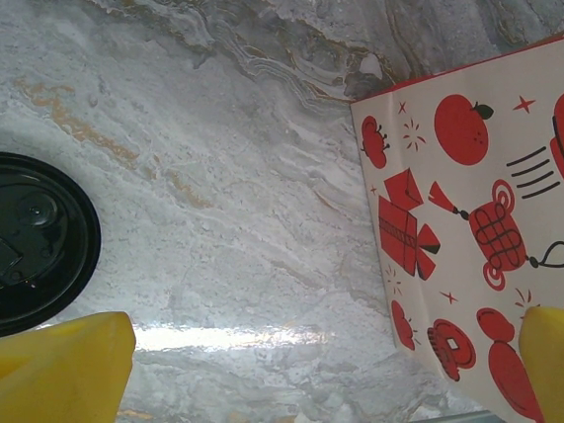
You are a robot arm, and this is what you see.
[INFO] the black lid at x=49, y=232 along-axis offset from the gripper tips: 108 millimetres
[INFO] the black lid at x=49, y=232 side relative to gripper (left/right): left
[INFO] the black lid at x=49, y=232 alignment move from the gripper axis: left: 150 millimetres, down: 41 millimetres
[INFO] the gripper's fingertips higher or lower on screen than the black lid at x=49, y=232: lower
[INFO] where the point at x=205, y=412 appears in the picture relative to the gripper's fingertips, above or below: below
